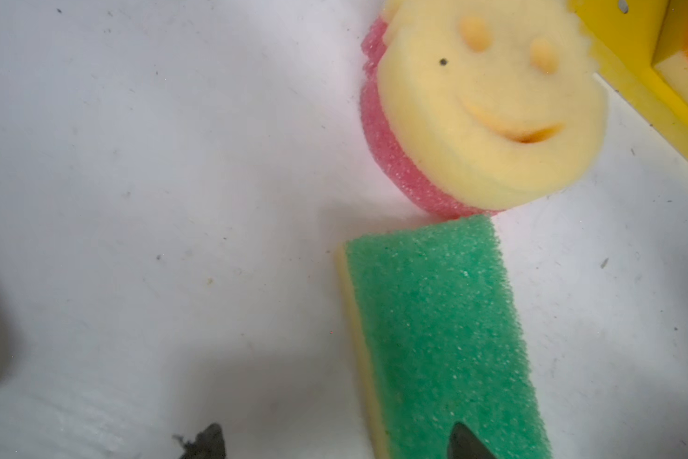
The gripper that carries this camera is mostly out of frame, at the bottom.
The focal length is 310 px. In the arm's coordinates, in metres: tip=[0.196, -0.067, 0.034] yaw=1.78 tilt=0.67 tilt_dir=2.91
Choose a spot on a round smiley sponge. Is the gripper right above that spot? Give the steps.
Round smiley sponge: pixel (483, 99)
Going straight down, the gripper lands at: (307, 409)
Offset right in the image ≈ 0.058 m
Offset up in the image ≈ 0.108 m
Image right, in the arm's axes = (cos(yaw), sin(yaw)) = (cos(1.78), sin(1.78)) = (-0.208, 0.978)
Image up, in the arm's axes = (-sin(yaw), cos(yaw)) = (-0.978, -0.208)
Move = offset right * image right + offset up * image up = 0.058 * (-0.208, 0.978) + 0.108 * (-0.978, -0.208) = (-0.118, 0.034) m
Goal = tip + move = (0.196, -0.067) + (-0.118, 0.034) = (0.078, -0.033) m
Distance to move = sqrt((-0.118)^2 + 0.034^2) = 0.123 m
Lined up (within 0.02 m)? 0.123 >= 0.02, so no
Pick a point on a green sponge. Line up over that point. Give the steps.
Green sponge: pixel (440, 345)
Going straight down, the gripper lands at: (307, 409)
Offset right in the image ≈ 0.047 m
Offset up in the image ≈ 0.022 m
Image right, in the arm's axes = (cos(yaw), sin(yaw)) = (cos(1.78), sin(1.78)) = (-0.208, 0.978)
Image up, in the arm's axes = (-sin(yaw), cos(yaw)) = (-0.978, -0.208)
Move = offset right * image right + offset up * image up = 0.047 * (-0.208, 0.978) + 0.022 * (-0.978, -0.208) = (-0.031, 0.041) m
Goal = tip + move = (0.196, -0.067) + (-0.031, 0.041) = (0.165, -0.026) m
Distance to move = sqrt((-0.031)^2 + 0.041^2) = 0.051 m
Lined up to begin with (within 0.02 m)? 0.051 >= 0.02, so no
